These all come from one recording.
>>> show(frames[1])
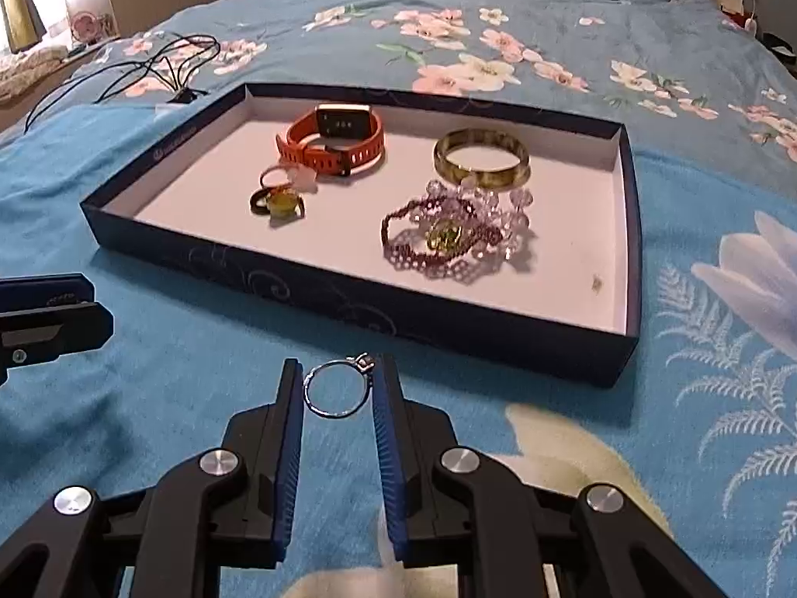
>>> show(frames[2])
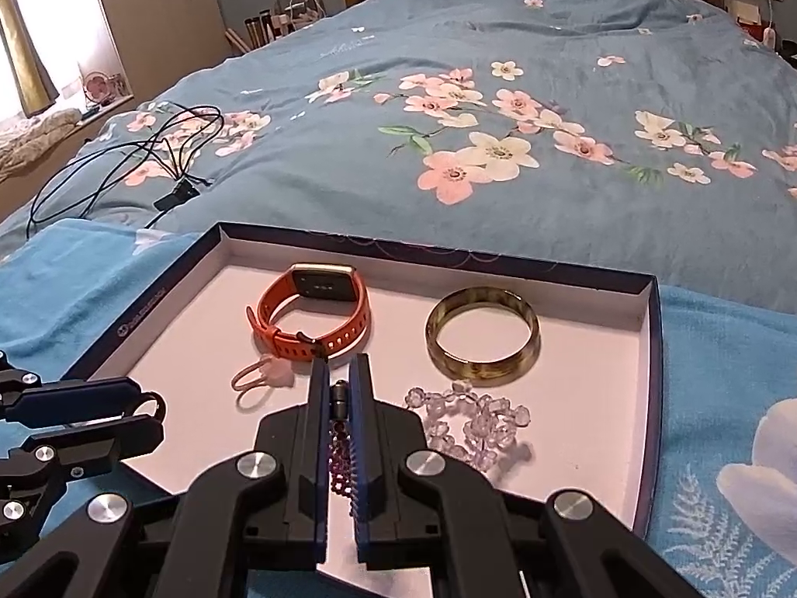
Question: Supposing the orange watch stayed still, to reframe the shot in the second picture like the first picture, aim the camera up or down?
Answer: Down.

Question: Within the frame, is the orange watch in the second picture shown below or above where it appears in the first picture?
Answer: Below.

